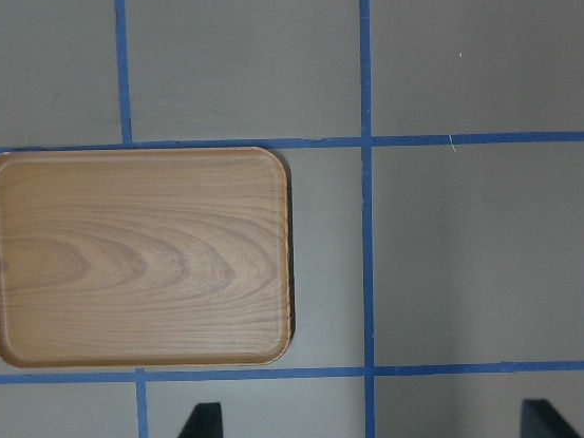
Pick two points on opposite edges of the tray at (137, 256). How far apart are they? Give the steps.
Actual span ~ 22.5 cm
Edges: (138, 150), (141, 365)
Apparent span = sqrt((141 - 138)**2 + (365 - 150)**2) = 215 px
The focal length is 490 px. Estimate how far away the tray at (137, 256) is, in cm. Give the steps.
Depth = focal length * actual span / apparent span = 490 * 22.5 / 215 = 51.3 cm
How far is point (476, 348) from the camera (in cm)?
51.8
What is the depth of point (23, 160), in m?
0.498
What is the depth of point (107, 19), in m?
0.488
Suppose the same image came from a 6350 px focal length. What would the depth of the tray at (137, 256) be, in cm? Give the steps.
Depth = focal length * actual span / apparent span = 6350 * 22.5 / 215 = 664.5 cm
